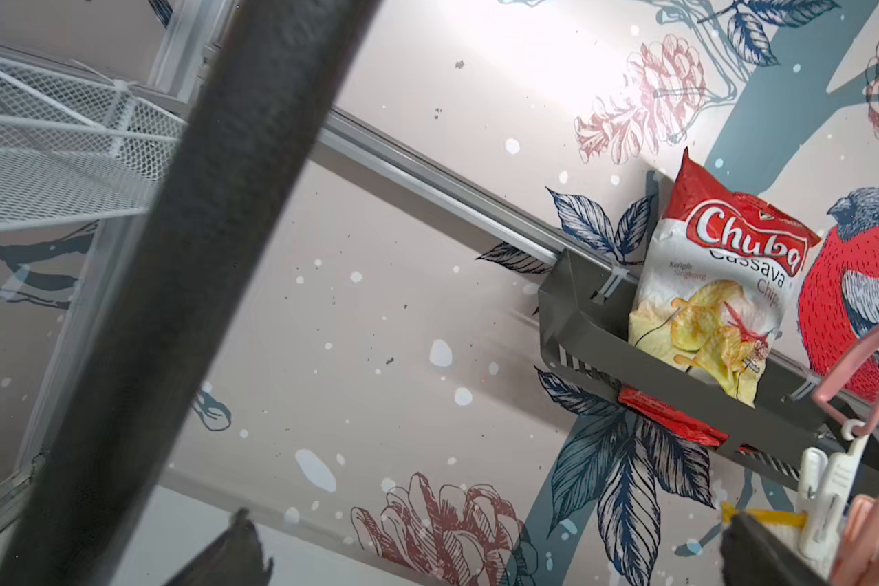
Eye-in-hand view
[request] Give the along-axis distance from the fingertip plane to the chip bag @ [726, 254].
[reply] The chip bag @ [726, 254] is 0.360m ahead.
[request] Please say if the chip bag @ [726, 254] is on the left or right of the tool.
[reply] Right, I think.
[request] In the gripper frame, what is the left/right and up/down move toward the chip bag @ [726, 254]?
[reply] It's 0.240m right and 0.107m down in the gripper's frame.
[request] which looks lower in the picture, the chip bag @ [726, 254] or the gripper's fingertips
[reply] The gripper's fingertips are lower in the picture.
